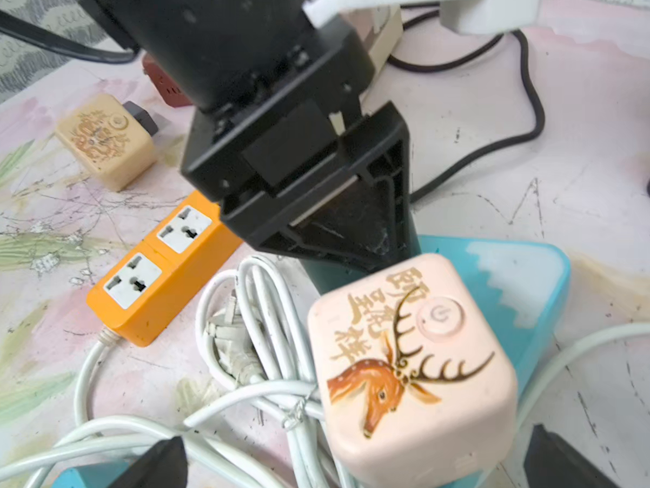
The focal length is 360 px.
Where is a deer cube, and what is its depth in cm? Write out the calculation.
Location: (416, 375)
Endpoints: (324, 411), (499, 345)
Size in the image = √((499 − 324)² + (411 − 345)²) = 187 px
True size ≈ 5.2 cm
Depth = focal length × true size ÷ size in the image = 360 × 5.2 ÷ 187 = 10.0 cm
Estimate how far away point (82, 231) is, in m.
0.346
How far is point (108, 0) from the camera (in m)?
0.104
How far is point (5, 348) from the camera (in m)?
0.288
